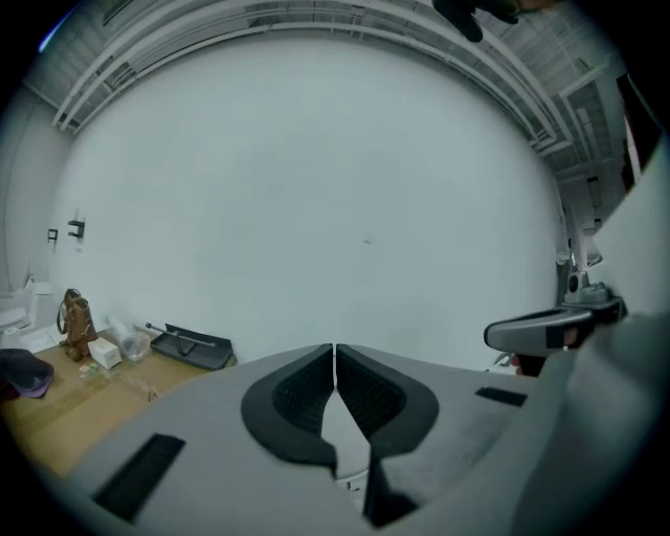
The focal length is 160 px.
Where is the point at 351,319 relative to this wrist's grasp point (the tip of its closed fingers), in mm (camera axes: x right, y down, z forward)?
(44, 103, 352)

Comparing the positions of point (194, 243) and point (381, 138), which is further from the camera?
point (381, 138)

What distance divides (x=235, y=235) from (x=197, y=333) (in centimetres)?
35.0

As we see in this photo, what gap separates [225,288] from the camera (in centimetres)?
41.9

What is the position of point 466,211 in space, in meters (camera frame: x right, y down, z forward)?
(0.539, -0.229, 0.513)

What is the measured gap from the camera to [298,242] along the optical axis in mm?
444

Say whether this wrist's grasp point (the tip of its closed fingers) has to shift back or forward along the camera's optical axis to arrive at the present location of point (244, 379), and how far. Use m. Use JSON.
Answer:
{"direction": "back", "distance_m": 0.052}

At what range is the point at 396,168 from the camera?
0.479 m

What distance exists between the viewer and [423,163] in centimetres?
49.0

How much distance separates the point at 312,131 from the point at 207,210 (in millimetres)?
439

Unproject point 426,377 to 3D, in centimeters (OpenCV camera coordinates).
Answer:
(4.4, 5.2, 6.0)

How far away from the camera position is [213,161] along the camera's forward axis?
40.6 cm

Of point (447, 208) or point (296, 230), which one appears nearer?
point (296, 230)

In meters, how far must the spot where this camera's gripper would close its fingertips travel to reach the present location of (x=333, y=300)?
0.349

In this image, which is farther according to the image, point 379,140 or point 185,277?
point 379,140

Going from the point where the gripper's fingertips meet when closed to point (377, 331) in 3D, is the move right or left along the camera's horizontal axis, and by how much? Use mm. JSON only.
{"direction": "right", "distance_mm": 130}

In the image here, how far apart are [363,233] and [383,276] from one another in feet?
0.476

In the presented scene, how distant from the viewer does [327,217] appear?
45.4cm

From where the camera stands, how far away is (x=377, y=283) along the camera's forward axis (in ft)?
1.547

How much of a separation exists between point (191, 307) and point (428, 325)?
0.808 m

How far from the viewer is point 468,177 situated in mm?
515

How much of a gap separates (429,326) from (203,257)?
30.96 inches

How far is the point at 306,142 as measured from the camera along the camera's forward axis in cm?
44.4

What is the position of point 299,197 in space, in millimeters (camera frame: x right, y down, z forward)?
(-101, -212, 444)

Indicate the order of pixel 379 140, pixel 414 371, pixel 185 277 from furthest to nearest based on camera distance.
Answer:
pixel 379 140
pixel 185 277
pixel 414 371

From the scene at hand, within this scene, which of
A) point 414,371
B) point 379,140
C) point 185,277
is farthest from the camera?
point 379,140

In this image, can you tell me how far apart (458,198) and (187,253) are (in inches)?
39.32
